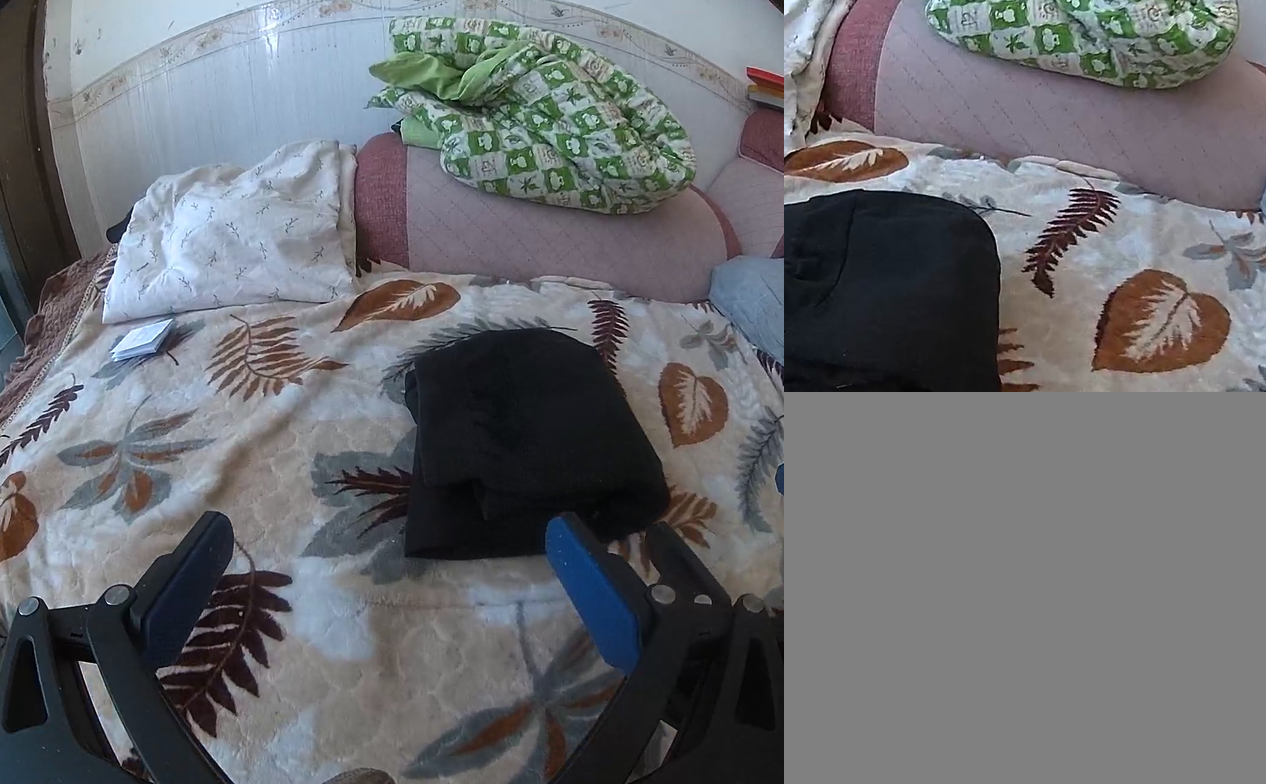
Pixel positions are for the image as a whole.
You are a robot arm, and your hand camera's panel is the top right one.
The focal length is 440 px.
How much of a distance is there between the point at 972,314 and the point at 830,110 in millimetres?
455

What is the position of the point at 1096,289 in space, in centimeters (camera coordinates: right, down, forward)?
(6.0, 7.5, 35.5)

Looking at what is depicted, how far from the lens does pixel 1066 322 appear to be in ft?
1.031

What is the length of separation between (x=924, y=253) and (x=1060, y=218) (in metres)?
0.225

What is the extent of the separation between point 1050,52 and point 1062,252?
25.6 cm

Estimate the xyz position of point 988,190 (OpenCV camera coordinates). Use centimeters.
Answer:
(-4.0, -0.7, 47.9)

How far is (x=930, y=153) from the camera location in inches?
21.02

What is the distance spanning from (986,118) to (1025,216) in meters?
0.185

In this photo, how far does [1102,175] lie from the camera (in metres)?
0.581

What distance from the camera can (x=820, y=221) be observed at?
0.258m

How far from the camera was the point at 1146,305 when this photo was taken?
35.4 cm

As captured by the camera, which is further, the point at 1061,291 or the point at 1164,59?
the point at 1164,59

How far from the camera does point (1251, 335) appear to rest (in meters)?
0.347

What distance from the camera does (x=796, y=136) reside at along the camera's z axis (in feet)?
1.517

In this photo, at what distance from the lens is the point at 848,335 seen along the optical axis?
181 mm

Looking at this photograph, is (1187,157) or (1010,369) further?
(1187,157)

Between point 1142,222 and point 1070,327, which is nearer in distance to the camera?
point 1070,327

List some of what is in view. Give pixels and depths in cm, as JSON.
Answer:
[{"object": "padded pink headboard", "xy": [1036, 118], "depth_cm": 57.0}, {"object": "pants", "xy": [865, 318], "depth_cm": 19.3}]
